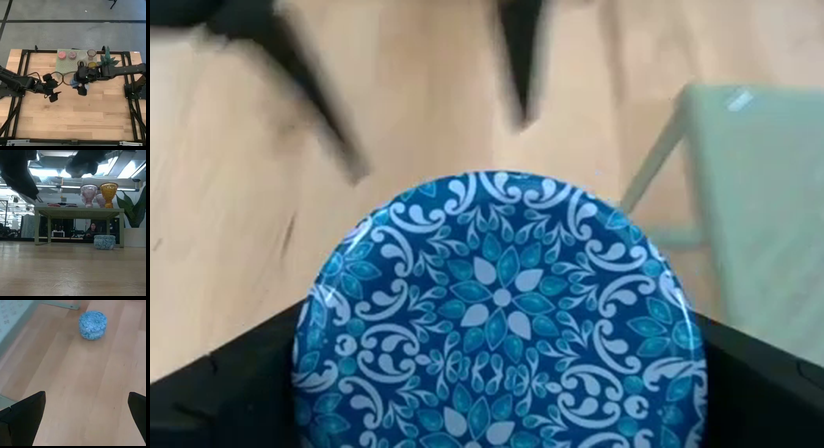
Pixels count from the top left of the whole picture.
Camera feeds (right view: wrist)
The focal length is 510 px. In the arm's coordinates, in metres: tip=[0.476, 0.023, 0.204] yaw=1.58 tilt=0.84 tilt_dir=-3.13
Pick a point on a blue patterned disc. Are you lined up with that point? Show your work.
Blue patterned disc: at (501, 340)
Spot straight below the gripper: (491, 315)
Offset right in the picture ≈ -0.001 m
Offset up in the picture ≈ -0.013 m
Picture right, in the arm's axes = (cos(yaw), sin(yaw)) = (cos(1.58), sin(1.58)) = (-0.009, 1.000)
Picture up, in the arm's axes = (-sin(yaw), cos(yaw)) = (-1.000, -0.009)
Move = offset right × picture right + offset up × picture up = -0.001 × (-0.009, 1.000) + (-0.013) × (-1.000, -0.009) = (0.013, -0.001) m
Goal = tip + move = (0.476, 0.023) + (0.013, -0.001) = (0.489, 0.022) m
Length of the move = √(0.013² + (-0.001)²) = 0.013 m
Lined up (within 0.02 m)? 0.013 < 0.02, so yes
